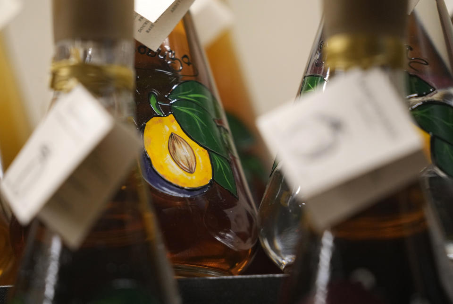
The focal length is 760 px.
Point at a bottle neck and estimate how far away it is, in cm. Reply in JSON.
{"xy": [96, 72], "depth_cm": 29.2}
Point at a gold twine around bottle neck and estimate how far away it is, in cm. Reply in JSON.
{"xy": [91, 76], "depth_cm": 29.1}
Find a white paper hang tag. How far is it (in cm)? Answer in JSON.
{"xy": [345, 144], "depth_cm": 26.2}
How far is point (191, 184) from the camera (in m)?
0.38
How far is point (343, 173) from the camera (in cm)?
26.0
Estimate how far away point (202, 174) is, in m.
0.38
